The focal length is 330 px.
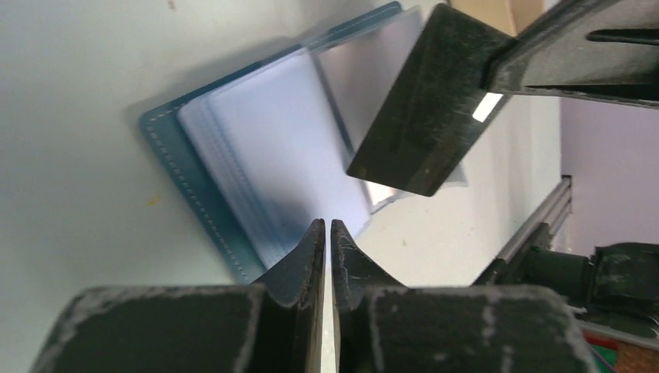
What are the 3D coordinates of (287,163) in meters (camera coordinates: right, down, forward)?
(-0.019, -0.010, 0.145)

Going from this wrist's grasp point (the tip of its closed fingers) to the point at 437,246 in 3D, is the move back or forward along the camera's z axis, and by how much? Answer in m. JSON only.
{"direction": "forward", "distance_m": 0.123}

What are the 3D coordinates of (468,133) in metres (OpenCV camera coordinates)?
(0.063, -0.025, 0.154)

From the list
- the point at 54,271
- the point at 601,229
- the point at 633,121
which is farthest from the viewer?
the point at 601,229

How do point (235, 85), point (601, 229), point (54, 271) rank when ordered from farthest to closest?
point (601, 229) → point (235, 85) → point (54, 271)

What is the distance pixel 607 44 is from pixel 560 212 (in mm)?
564

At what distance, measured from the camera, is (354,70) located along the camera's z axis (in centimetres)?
17.1

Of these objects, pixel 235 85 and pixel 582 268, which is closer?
pixel 235 85

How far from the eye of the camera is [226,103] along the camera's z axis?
0.123 m

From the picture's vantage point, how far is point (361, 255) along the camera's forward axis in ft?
0.332

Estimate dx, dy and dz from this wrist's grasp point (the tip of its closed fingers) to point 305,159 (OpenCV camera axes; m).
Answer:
(-0.010, -0.030, 0.002)

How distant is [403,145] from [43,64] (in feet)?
0.439

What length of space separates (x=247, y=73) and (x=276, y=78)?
0.042ft

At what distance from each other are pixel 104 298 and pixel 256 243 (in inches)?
4.25

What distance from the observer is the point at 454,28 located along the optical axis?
12.3cm

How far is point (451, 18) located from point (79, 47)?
12.5 centimetres

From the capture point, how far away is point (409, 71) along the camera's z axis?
13.4 centimetres

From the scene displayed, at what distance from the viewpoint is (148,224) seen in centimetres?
11.9

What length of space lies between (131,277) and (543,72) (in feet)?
0.569

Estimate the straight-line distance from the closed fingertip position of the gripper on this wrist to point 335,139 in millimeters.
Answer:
45

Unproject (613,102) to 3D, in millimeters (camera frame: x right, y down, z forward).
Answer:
(115, -35, 135)

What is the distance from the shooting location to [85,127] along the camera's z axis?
10.4 centimetres

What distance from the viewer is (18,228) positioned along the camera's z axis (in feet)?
0.310

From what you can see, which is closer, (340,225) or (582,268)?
(340,225)

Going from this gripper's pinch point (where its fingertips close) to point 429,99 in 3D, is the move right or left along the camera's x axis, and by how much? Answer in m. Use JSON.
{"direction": "right", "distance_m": 0.043}

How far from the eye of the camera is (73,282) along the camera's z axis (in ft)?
0.342

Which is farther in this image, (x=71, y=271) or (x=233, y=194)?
(x=233, y=194)
